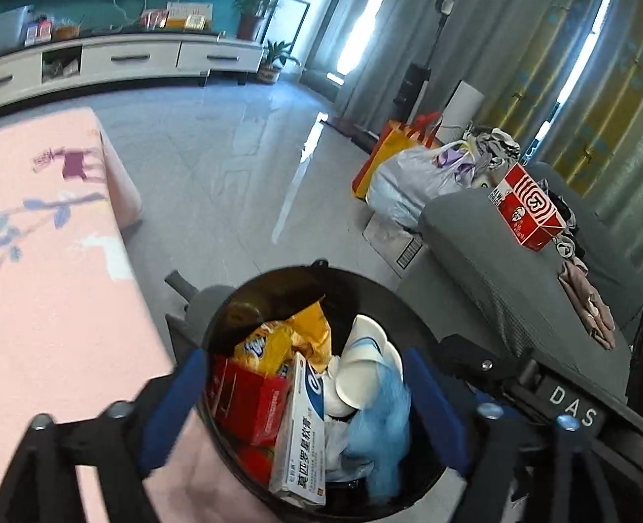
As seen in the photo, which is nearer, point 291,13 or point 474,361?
point 474,361

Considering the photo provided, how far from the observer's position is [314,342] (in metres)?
0.293

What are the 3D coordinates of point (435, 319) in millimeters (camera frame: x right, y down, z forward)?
(288, 143, 716)

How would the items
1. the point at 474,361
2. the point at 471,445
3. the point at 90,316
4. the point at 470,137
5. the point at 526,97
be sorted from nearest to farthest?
the point at 471,445 < the point at 474,361 < the point at 90,316 < the point at 470,137 < the point at 526,97

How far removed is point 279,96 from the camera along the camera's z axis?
1.978m

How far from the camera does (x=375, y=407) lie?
8.67 inches

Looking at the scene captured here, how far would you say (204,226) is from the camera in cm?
85.2

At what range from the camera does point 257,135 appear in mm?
1402

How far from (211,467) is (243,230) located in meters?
0.813

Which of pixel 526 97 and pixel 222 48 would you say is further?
pixel 222 48

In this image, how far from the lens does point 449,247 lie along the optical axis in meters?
0.598

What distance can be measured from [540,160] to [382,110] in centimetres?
113.3

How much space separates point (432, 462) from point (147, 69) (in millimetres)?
2046

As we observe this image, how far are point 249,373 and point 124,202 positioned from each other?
61.2 cm

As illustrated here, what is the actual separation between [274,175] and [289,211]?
0.755ft

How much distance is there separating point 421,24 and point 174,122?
1.677m

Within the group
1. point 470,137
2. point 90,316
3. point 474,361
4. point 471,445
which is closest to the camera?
point 471,445

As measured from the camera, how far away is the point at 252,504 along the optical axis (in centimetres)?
13.5

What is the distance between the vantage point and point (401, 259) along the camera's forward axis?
1.006m

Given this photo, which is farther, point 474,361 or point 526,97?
point 526,97

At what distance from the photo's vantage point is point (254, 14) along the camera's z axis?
1.625m

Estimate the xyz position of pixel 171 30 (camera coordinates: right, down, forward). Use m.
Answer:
(-0.870, -1.403, 1.257)

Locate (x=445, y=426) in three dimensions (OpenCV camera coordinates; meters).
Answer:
(0.035, 0.045, 0.070)
